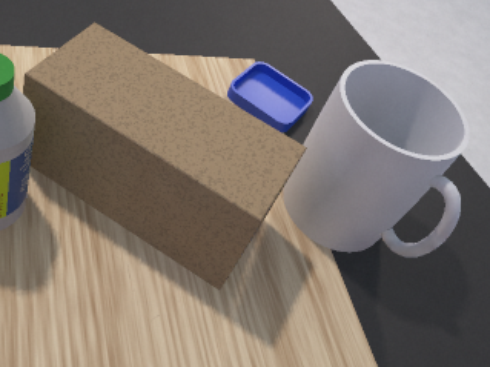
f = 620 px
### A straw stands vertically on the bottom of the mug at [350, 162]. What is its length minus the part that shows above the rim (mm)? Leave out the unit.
115

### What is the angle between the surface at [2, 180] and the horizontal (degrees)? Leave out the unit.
90

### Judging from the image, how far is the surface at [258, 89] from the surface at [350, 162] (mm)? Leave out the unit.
183

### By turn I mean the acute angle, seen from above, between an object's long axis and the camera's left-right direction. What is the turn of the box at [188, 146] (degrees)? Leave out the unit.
26

